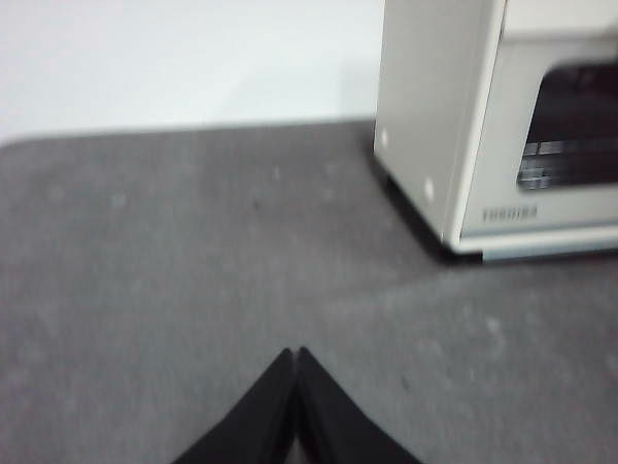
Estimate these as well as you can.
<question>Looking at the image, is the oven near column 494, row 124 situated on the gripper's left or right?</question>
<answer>Looks like right.</answer>
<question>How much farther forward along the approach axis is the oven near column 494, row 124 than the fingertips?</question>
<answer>7.8 in.</answer>
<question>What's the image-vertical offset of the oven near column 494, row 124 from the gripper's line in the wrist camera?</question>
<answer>Approximately 1.6 in up.</answer>
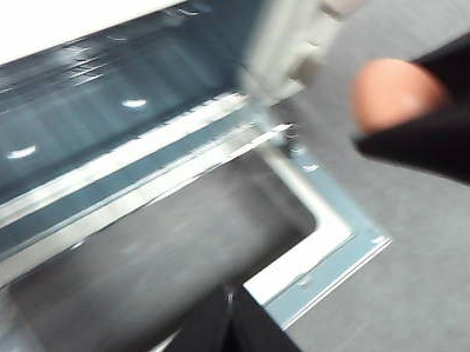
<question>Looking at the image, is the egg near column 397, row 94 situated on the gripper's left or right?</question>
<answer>Looks like right.</answer>
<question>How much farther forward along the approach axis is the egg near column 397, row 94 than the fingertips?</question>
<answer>5.3 in.</answer>
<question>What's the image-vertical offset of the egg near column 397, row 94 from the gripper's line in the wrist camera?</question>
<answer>Approximately 0.7 in up.</answer>
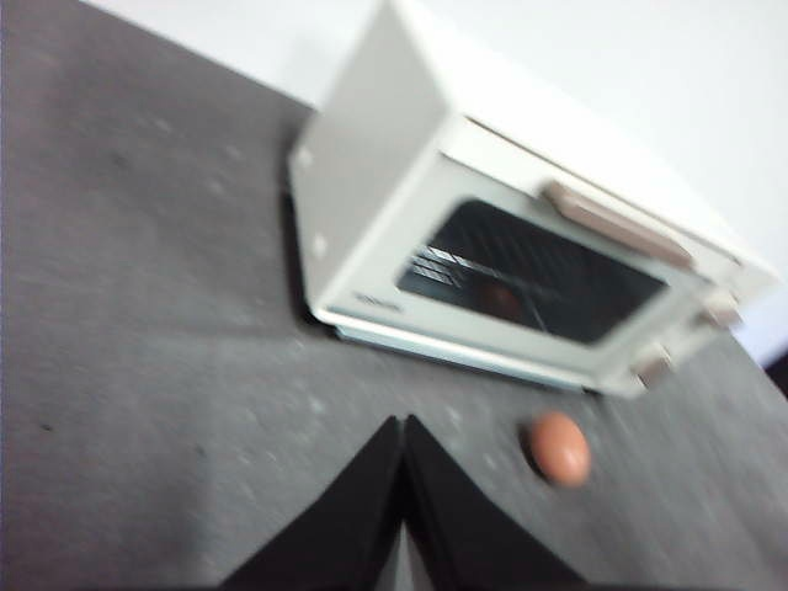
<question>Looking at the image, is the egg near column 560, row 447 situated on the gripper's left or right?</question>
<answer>Looks like right.</answer>
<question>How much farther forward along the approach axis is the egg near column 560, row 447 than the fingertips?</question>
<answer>10.5 in.</answer>
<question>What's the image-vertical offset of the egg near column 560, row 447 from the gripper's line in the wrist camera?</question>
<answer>Approximately 7.7 in down.</answer>
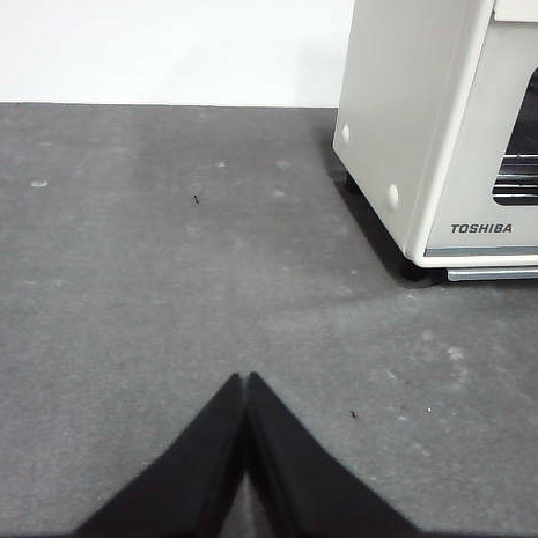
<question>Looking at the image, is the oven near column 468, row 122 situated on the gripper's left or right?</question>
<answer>Looks like right.</answer>
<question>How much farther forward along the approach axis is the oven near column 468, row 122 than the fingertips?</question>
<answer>7.7 in.</answer>
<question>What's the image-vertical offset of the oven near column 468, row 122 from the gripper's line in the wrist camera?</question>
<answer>Approximately 1.6 in up.</answer>
